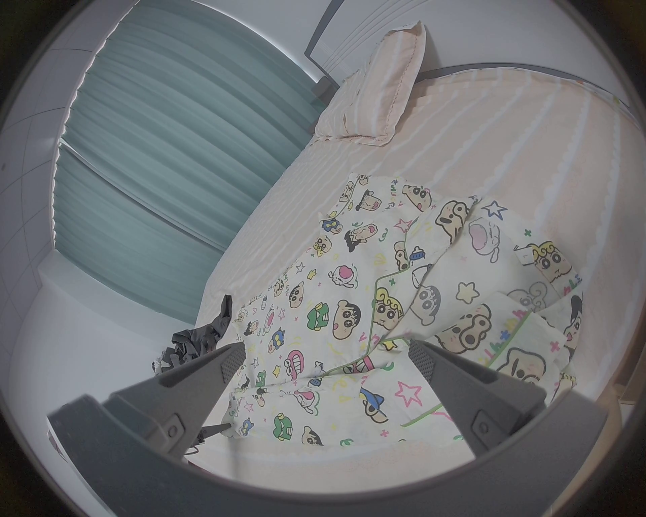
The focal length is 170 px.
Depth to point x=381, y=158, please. Point x=381, y=158 sits about 35.5 centimeters away.
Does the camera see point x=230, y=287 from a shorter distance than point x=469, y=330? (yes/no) No.
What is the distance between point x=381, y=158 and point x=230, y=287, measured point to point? Around 78.1 centimeters.
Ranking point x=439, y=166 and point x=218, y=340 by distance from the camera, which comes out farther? Point x=218, y=340, I'd say.
